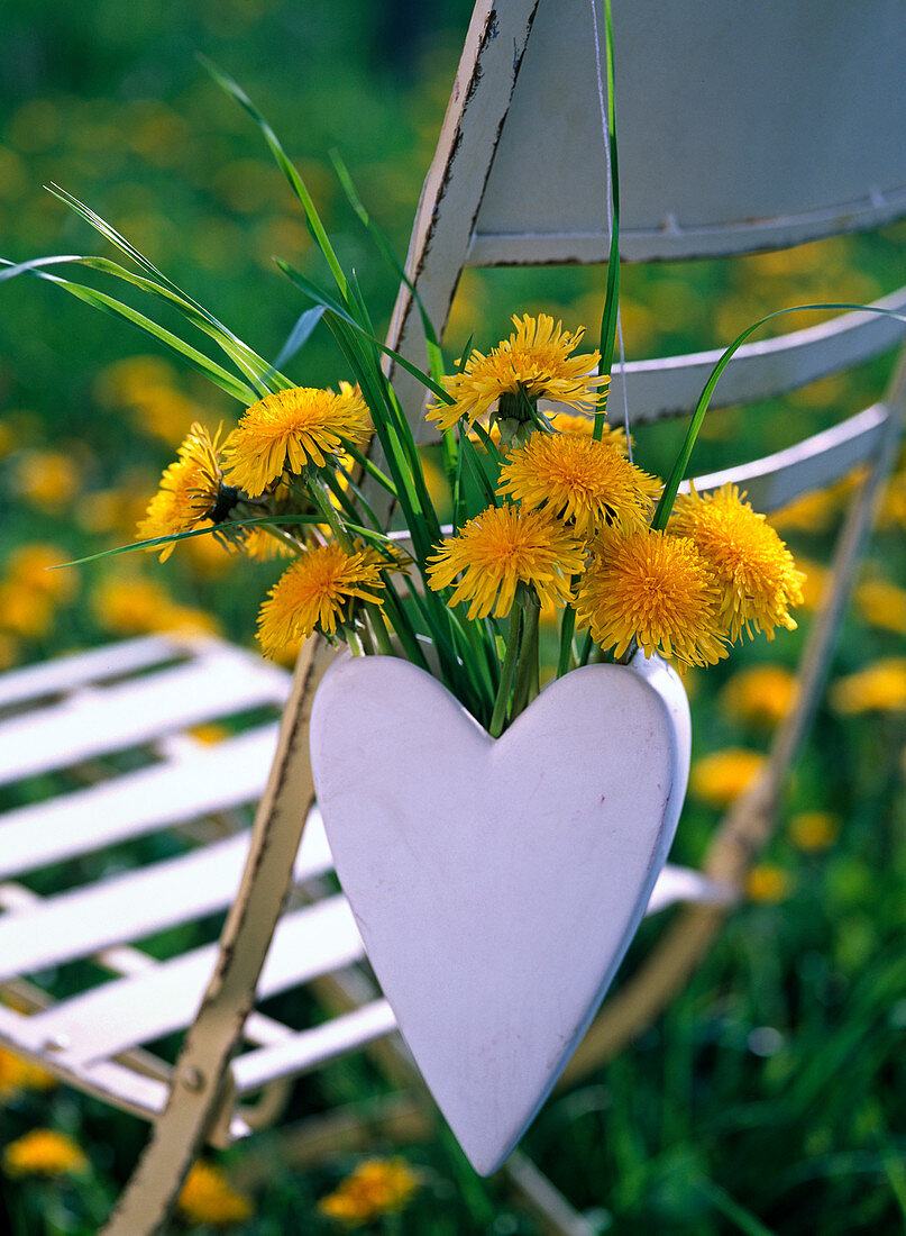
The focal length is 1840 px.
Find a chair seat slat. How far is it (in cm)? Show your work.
Pixel: (188, 983)
Edges: (35, 1045), (356, 928)
Span in pixels = sqrt((356 - 35)^2 + (1045 - 928)^2) = 342 px
True span ≈ 14.2 cm
Distance from the camera = focal length * true span / span in pixels = 1840 * 14.2 / 342 = 76.4 cm
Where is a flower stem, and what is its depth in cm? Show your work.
Pixel: (506, 674)
Edges: (495, 737), (519, 606)
Span in pixels = sqrt((519 - 495)^2 + (737 - 606)^2) = 133 px
True span ≈ 3.8 cm
Distance from the camera = focal length * true span / span in pixels = 1840 * 3.8 / 133 = 52.6 cm
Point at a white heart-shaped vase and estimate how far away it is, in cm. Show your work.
Pixel: (496, 865)
Edges: (482, 1173), (552, 683)
Span in pixels = sqrt((552 - 482)^2 + (1173 - 683)^2) = 495 px
True span ≈ 14.1 cm
Distance from the camera = focal length * true span / span in pixels = 1840 * 14.1 / 495 = 52.4 cm
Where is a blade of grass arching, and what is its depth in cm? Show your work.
Pixel: (189, 535)
Edges: (48, 567), (320, 516)
Span in pixels = sqrt((320 - 48)^2 + (567 - 516)^2) = 277 px
True span ≈ 7.6 cm
Distance from the camera = focal length * true span / span in pixels = 1840 * 7.6 / 277 = 50.5 cm
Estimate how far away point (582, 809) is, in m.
0.510
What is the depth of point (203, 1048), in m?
0.645
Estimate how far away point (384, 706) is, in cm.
53.1
